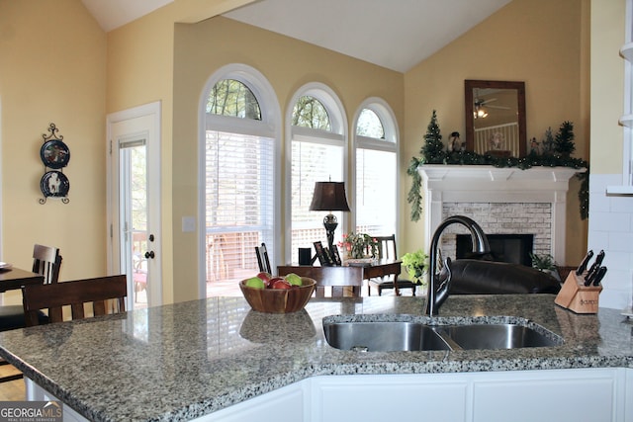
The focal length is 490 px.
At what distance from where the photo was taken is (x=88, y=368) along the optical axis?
4.29ft

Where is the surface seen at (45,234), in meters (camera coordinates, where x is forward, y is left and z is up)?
(4.33, 2.38, -0.21)

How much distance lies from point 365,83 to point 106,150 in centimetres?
302

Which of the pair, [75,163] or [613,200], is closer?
[613,200]

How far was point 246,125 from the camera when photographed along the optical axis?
4543mm

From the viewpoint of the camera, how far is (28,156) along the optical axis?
4199 millimetres

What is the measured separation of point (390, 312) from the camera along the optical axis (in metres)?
1.91

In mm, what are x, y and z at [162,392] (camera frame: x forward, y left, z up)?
(1147, 358, -424)

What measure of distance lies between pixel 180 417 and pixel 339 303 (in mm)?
1105

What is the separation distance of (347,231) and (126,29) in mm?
3073

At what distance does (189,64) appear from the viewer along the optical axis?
403cm

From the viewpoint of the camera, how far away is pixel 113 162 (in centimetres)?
469

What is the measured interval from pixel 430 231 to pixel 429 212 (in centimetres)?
25

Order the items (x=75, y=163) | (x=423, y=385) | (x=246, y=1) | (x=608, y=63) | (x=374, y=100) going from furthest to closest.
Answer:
(x=374, y=100)
(x=75, y=163)
(x=246, y=1)
(x=608, y=63)
(x=423, y=385)

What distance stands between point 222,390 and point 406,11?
16.4 ft

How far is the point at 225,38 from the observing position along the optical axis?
14.1 feet

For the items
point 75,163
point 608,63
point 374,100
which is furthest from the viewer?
point 374,100

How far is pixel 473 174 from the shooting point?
6.32 meters

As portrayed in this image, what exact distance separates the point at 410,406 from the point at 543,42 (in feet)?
20.2

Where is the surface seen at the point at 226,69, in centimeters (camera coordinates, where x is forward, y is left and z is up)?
(432, 78, 124)

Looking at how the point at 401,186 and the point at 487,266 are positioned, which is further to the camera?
the point at 401,186

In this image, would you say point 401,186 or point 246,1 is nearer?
point 246,1

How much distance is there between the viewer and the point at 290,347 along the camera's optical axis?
1.49 metres
